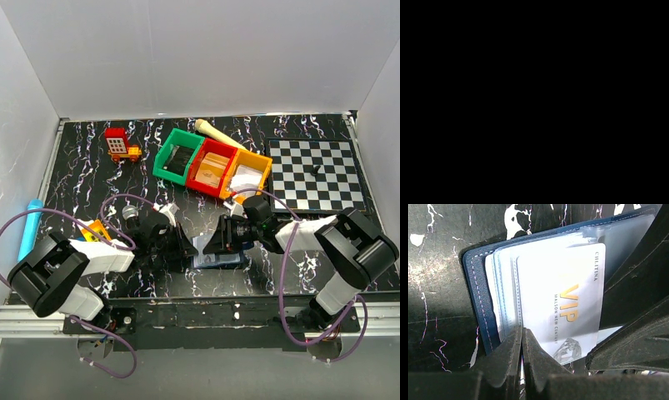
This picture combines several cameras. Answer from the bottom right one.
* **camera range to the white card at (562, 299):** 15 cm
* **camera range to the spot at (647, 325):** 13 cm
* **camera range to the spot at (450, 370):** 13 cm
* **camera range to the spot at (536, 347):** 10 cm
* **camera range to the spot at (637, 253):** 16 cm
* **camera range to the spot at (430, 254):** 11 cm
